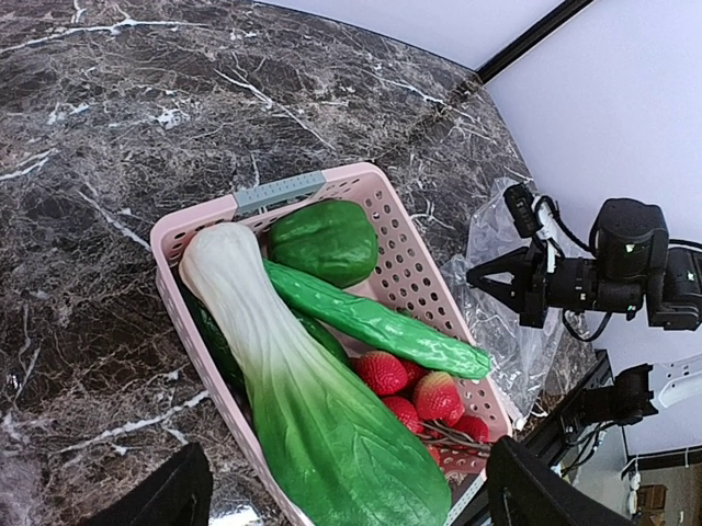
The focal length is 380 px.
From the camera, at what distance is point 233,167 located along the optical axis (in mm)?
346

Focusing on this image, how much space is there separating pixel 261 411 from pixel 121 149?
0.258 m

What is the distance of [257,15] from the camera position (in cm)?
44.6

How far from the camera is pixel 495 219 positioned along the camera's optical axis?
54.5 centimetres

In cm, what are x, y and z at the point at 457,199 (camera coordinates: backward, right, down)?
(-52.6, 17.0, -9.4)

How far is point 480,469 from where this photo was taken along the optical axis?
0.273m

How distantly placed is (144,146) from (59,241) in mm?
118

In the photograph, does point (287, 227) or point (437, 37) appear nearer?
point (287, 227)

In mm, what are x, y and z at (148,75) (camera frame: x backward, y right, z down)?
(-326, -204, -200)

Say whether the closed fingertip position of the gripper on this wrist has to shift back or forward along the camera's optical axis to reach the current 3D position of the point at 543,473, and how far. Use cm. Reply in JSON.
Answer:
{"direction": "back", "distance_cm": 2.5}

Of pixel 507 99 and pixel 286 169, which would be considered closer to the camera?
pixel 286 169

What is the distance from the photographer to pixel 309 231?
0.299 meters

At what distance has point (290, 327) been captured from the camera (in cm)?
21.8

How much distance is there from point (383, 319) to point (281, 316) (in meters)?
0.095

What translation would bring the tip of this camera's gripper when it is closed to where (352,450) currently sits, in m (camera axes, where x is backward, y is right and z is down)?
(-0.091, 0.003, 0.045)

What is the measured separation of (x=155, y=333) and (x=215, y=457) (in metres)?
0.106

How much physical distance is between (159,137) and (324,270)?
20.2 centimetres

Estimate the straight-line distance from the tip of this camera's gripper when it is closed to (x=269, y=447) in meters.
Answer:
0.117

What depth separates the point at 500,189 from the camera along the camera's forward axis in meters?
0.618

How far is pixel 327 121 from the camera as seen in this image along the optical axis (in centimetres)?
43.8

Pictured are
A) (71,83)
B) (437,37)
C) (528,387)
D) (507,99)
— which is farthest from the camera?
(507,99)

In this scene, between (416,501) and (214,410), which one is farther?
(214,410)

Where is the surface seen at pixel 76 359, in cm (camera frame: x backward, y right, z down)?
(-22.0, -19.3, 7.0)

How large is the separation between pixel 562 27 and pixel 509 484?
0.955 metres

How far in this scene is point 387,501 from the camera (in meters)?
0.171

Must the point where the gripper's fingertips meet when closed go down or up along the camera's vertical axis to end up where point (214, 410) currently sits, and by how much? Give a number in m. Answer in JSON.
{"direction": "down", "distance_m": 0.059}

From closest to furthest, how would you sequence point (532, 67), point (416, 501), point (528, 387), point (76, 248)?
point (416, 501)
point (76, 248)
point (528, 387)
point (532, 67)
